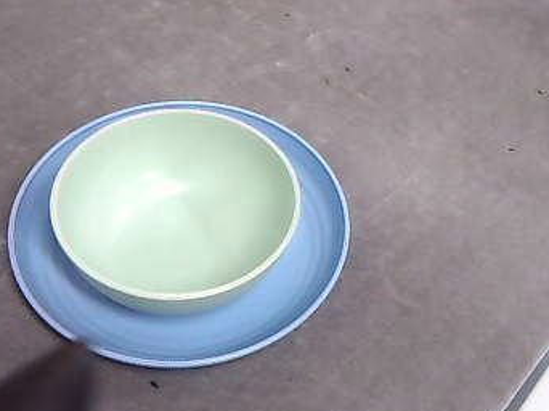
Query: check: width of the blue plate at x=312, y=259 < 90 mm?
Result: No
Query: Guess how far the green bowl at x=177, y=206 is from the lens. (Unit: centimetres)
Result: The depth is 47.6 cm.
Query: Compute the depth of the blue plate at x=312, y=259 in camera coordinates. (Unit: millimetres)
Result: 460 mm from the camera.
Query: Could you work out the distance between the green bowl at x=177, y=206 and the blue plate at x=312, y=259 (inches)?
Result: Best guess: 3.8 in.
